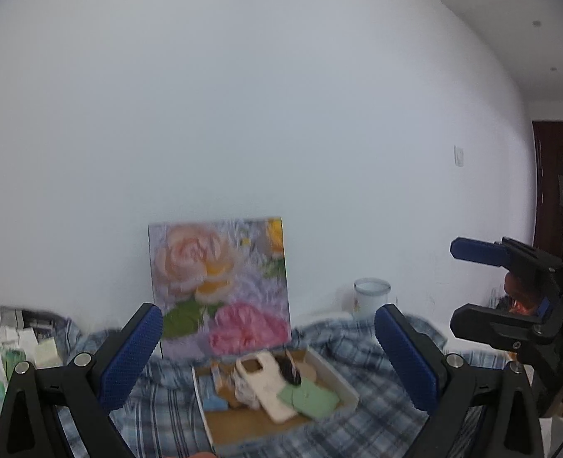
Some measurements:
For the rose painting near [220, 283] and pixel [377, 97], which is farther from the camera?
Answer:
Pixel [377, 97]
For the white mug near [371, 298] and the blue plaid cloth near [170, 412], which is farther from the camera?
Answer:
The white mug
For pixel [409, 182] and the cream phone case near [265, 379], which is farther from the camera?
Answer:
Pixel [409, 182]
